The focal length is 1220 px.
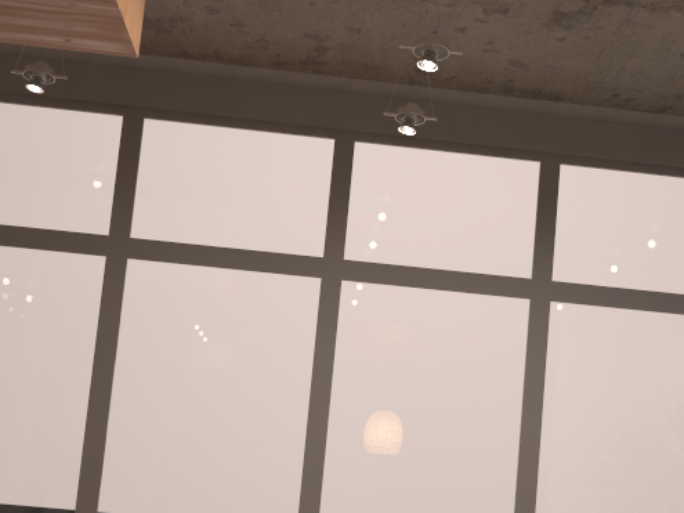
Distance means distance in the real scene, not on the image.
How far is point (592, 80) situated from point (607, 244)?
31.7 inches

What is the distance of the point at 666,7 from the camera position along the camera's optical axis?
482 cm

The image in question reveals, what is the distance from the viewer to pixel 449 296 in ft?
19.3

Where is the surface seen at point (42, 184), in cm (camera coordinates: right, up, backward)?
(-142, 34, -590)

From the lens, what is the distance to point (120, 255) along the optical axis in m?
5.85

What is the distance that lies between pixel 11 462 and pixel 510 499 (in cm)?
233

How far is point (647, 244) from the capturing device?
5.96 meters

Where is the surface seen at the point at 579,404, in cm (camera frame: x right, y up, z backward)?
(115, -71, -581)

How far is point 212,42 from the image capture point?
5.77 meters

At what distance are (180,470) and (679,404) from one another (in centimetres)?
241

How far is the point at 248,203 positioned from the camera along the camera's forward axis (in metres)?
5.93

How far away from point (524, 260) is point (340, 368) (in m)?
1.04

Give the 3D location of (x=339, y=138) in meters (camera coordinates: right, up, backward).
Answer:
(-0.01, 0.57, -5.99)

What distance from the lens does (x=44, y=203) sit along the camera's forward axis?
19.3ft

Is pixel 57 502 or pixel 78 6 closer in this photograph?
pixel 78 6

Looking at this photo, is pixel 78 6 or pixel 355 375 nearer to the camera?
pixel 78 6

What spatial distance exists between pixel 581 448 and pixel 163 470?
198 cm

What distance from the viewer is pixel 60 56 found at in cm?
603

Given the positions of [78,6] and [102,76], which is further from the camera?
[102,76]

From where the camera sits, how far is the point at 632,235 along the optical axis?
5.97 m

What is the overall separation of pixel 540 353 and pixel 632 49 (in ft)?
4.94
